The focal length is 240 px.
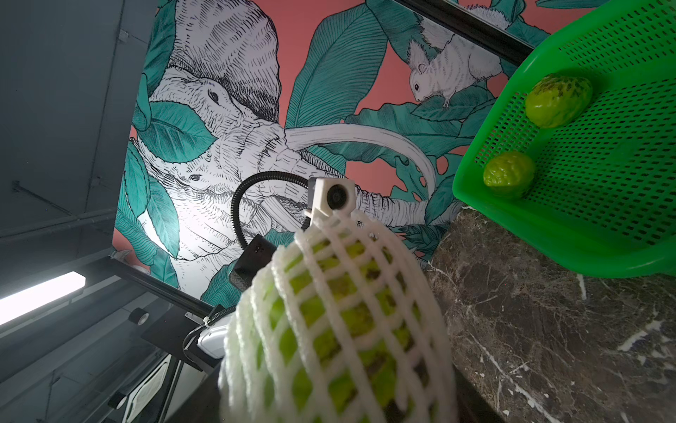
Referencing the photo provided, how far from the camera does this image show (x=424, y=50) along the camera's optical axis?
23.17 inches

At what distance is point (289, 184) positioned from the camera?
69.1 cm

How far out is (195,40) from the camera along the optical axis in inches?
23.97

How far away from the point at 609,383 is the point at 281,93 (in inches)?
28.63

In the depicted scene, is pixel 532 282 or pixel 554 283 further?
pixel 532 282

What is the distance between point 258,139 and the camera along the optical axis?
659mm

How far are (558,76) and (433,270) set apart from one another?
420 millimetres

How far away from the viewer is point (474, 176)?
45.3 cm

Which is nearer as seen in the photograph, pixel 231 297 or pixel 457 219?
pixel 457 219

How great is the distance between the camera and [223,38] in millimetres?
606

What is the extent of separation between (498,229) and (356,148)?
37.9 cm

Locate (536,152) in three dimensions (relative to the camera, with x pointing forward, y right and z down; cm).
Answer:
(42.0, 35.8, -10.8)

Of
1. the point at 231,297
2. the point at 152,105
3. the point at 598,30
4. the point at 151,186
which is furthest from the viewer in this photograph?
the point at 231,297

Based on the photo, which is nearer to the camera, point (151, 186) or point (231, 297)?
point (151, 186)

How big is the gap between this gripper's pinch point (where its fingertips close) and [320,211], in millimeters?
128

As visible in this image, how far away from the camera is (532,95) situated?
379mm

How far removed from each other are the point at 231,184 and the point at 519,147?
69.5 cm

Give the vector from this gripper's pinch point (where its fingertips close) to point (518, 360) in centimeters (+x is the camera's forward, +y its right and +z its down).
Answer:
(21.2, 23.9, 12.2)

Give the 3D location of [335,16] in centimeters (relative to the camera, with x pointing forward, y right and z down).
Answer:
(58.5, 0.1, -46.4)

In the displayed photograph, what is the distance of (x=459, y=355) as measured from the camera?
16.06 inches

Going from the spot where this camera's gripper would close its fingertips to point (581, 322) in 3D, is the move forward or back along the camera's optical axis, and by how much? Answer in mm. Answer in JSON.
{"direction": "forward", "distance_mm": 163}

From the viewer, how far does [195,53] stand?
0.61 meters

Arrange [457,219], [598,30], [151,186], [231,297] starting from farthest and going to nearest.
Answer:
[231,297], [151,186], [457,219], [598,30]

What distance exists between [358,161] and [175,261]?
655mm

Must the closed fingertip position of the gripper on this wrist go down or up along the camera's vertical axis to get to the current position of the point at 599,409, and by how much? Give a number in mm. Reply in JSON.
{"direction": "down", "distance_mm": 114}

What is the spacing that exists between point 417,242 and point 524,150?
339 mm

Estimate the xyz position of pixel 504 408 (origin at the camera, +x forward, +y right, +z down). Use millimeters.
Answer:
(300, 216, 225)
